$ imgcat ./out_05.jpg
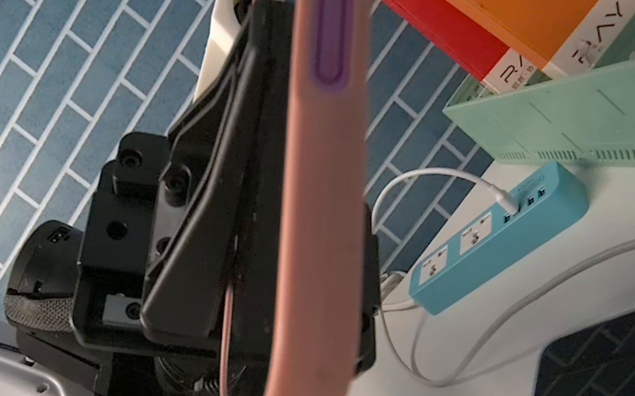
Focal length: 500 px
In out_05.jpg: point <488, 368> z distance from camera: 384 mm.
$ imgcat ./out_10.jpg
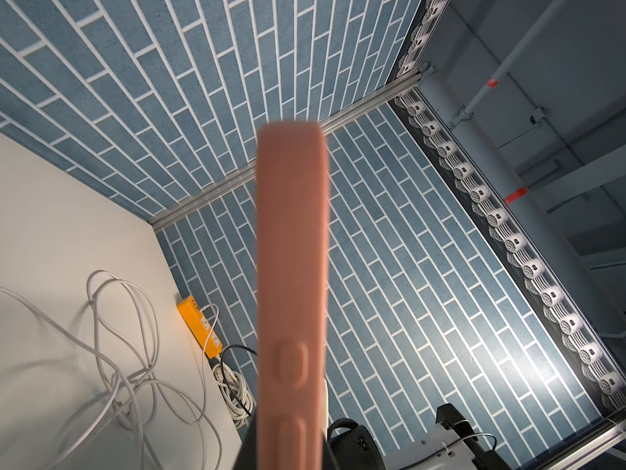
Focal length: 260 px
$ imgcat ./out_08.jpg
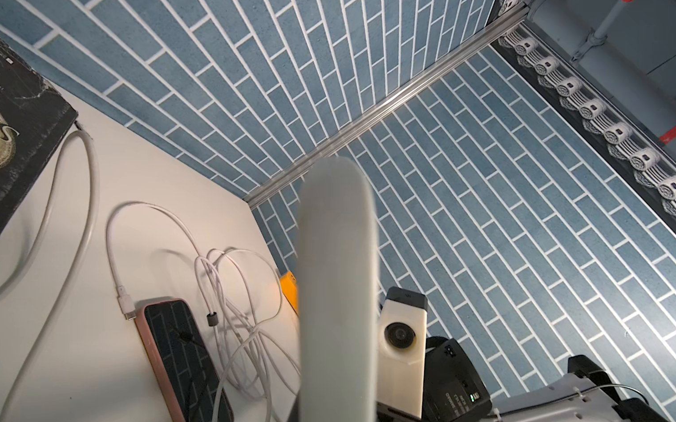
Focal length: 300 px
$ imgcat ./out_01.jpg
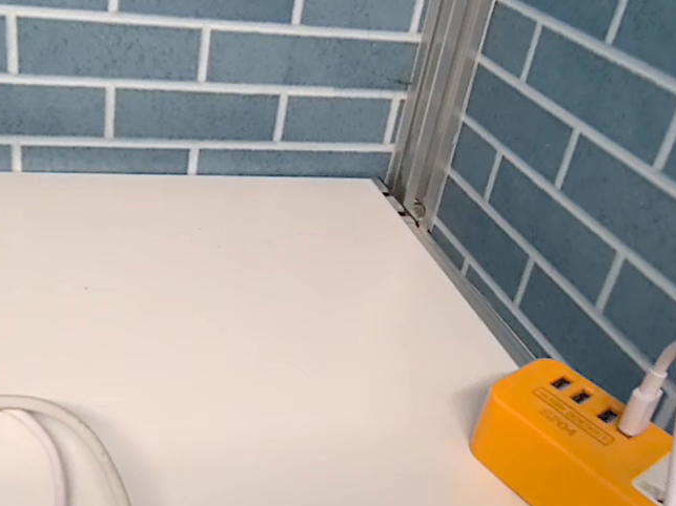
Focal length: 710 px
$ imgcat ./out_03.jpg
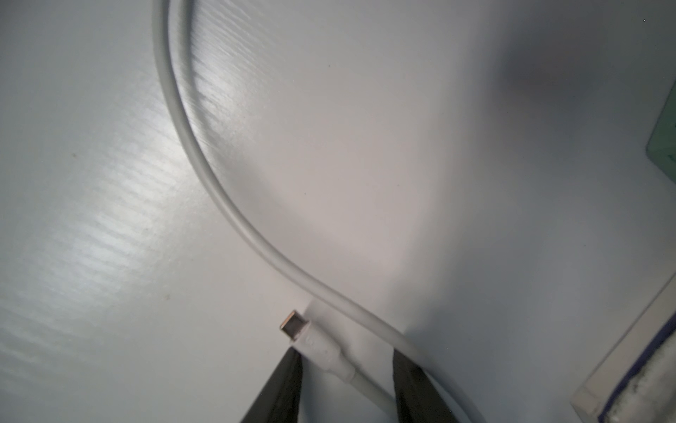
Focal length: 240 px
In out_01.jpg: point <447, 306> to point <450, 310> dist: 4 mm.
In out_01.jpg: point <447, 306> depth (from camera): 418 mm.
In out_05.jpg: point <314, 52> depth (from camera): 72 mm.
